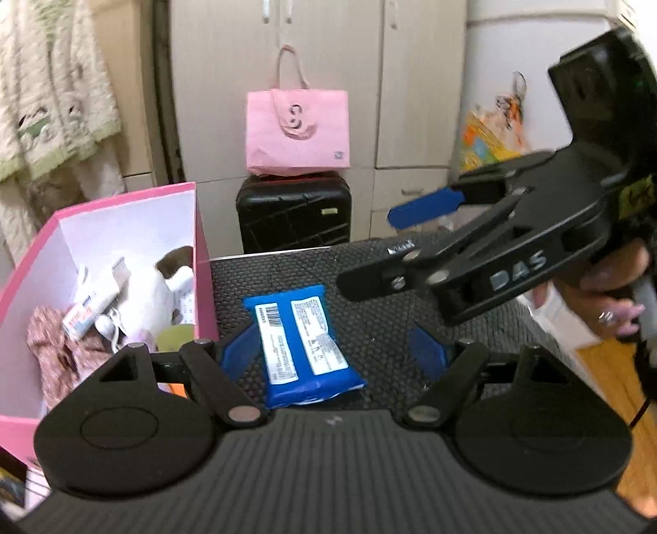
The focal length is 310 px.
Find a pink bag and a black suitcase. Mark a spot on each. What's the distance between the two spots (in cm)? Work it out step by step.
Pink bag: pixel (297, 130), depth ≈ 86.0 cm
Black suitcase: pixel (297, 212), depth ≈ 89.3 cm
Gap in the image plane ≈ 24.4 cm
Depth gap = 89.3 - 86.0 = 3.3 cm
Distance = √(gap in the image plane² + depth gap²) = √(24.4² + 3.3²) = 24.6 cm
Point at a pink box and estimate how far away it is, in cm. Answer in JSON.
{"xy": [140, 225], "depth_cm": 32.1}
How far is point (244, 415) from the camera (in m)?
0.057
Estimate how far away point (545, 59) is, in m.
0.558
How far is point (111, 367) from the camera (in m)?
0.068
